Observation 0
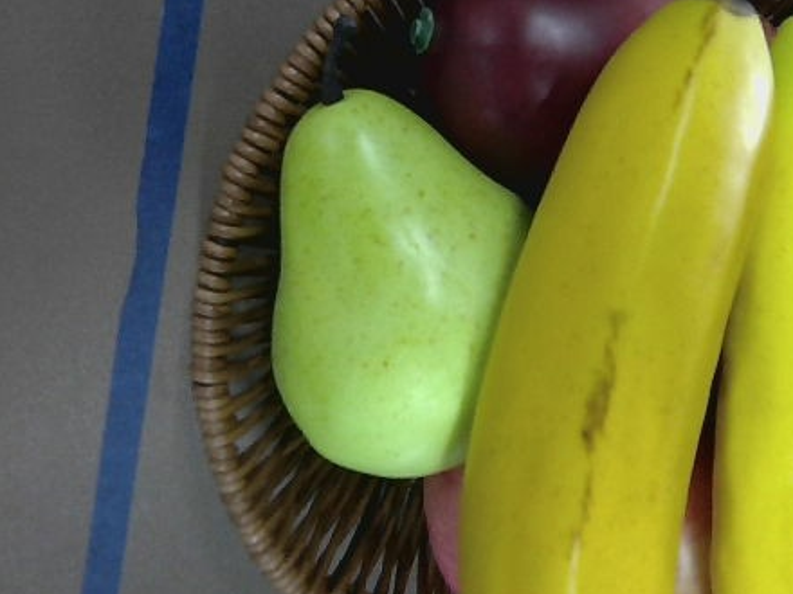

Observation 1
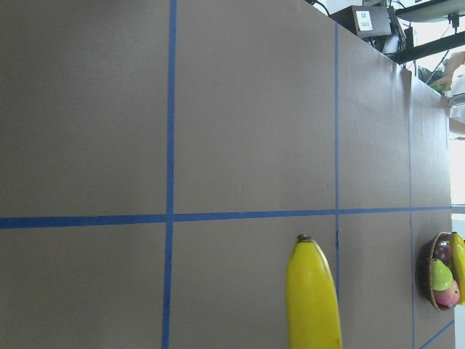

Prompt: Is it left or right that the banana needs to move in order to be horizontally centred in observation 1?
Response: Left

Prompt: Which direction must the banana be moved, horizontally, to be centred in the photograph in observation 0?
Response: Left

